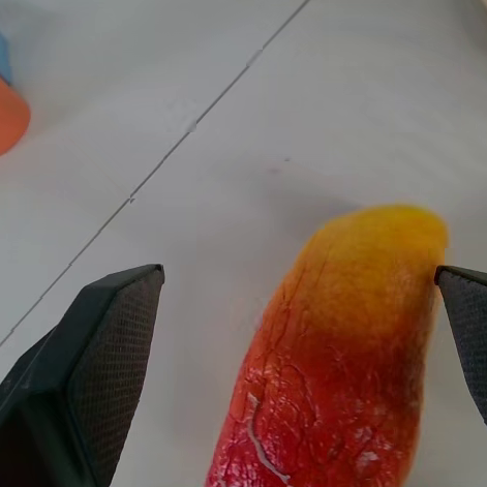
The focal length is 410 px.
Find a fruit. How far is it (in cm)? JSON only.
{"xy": [326, 408], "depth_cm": 8.8}
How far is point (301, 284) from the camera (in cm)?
10.4
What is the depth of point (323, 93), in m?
0.188
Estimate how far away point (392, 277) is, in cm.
10.2
